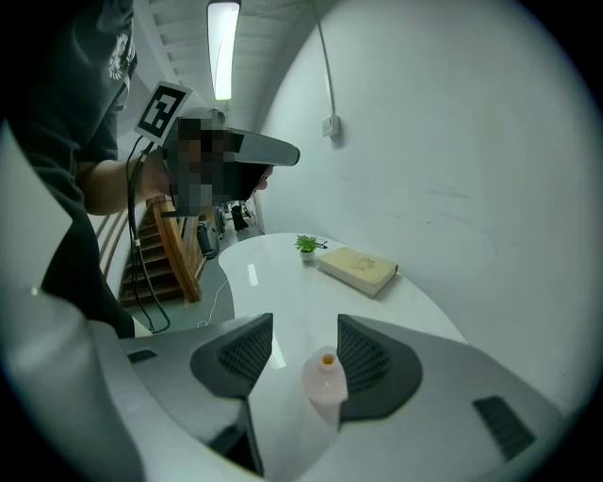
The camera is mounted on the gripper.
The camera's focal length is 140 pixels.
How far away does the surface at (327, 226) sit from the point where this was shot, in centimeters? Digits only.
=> 83
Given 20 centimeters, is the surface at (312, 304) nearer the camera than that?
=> no
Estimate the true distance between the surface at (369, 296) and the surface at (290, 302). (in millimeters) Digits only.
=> 208
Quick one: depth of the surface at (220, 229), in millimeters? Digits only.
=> 3743
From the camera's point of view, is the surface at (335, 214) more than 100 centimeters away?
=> no
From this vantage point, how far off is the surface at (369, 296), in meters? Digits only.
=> 0.34
